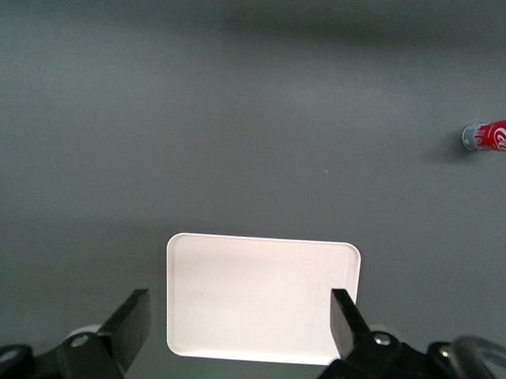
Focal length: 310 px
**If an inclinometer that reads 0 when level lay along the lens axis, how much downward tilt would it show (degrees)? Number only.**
81

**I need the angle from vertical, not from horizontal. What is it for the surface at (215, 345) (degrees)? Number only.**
89

